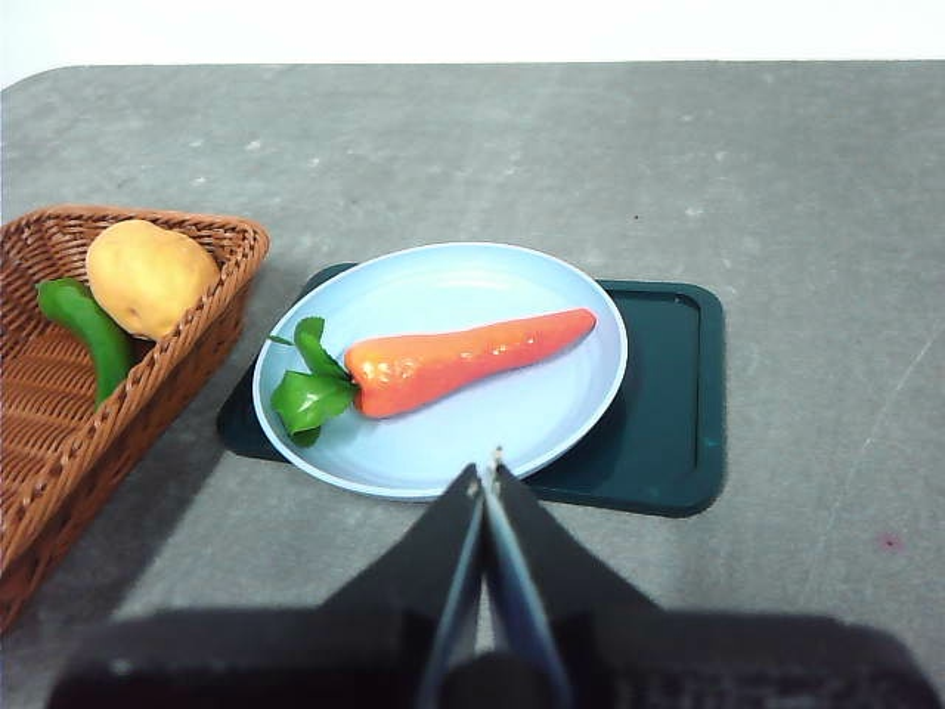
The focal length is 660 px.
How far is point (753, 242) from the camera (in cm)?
44.6
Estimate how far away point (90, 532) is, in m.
0.333
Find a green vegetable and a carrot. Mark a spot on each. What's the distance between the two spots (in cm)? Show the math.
Green vegetable: pixel (306, 399), depth ≈ 32.8 cm
Carrot: pixel (402, 372), depth ≈ 33.0 cm
Gap across the image ≈ 4.9 cm
Depth gap = 33.0 − 32.8 = 0.2 cm
Straight-line distance = √(gap across the image² + depth gap²) = √(4.9² + 0.2²) = 4.9 cm
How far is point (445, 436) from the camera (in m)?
0.343
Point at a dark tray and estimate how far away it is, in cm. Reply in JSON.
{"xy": [651, 458], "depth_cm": 32.5}
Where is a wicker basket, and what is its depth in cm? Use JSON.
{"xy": [67, 451], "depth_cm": 28.7}
